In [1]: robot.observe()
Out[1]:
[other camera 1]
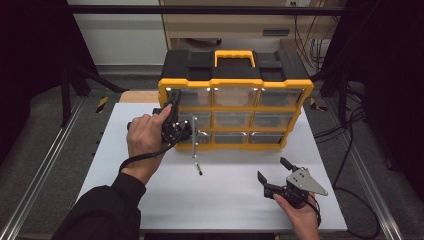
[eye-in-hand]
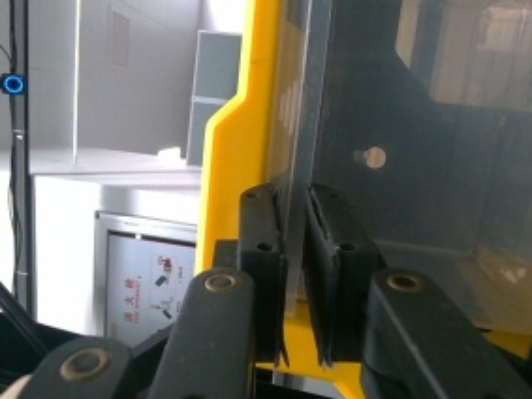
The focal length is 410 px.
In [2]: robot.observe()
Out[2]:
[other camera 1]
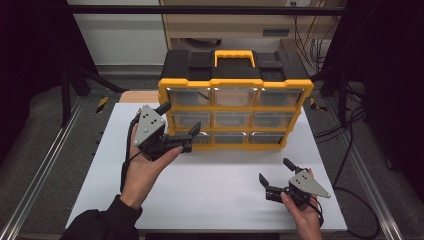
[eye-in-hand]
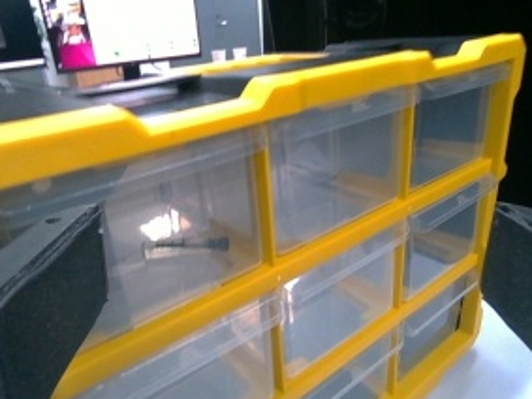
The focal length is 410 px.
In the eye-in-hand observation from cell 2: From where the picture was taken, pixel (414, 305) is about 0.3m away.
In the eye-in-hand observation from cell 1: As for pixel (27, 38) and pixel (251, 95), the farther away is pixel (27, 38).
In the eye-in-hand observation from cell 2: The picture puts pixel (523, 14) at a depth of 1.0m.
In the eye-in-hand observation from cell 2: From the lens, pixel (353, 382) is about 0.3m away.
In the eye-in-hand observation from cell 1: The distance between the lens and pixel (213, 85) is 2.0m.
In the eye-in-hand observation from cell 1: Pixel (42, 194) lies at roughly 1.6m from the camera.
